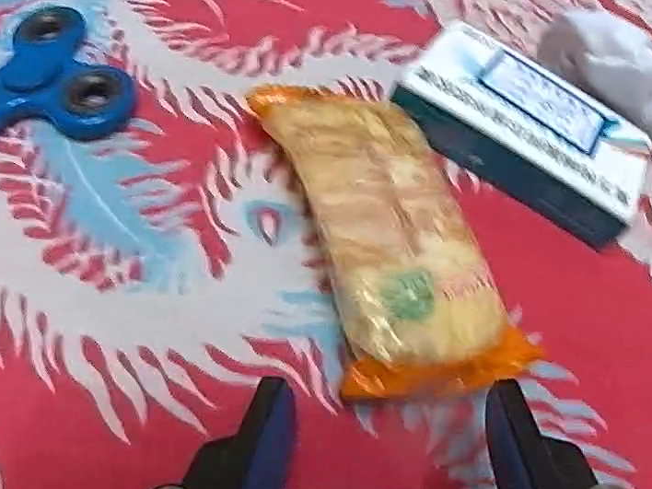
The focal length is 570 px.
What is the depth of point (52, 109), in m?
0.150
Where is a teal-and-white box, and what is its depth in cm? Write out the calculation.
Position in the image: (525, 136)
Opposite edges: (415, 62), (637, 200)
Span in pixels = sqrt((637 - 415)**2 + (200 - 62)**2) = 261 px
True span ~ 8.8 cm
Distance = focal length * true span / span in pixels = 570 * 8.8 / 261 = 19.2 cm
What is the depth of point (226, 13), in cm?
20.2
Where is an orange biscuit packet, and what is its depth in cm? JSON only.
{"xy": [396, 238], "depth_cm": 14.3}
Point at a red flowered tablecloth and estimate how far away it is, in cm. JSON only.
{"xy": [37, 284], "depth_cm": 13.0}
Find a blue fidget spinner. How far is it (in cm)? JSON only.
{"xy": [37, 90], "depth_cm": 15.1}
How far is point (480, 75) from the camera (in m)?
0.188
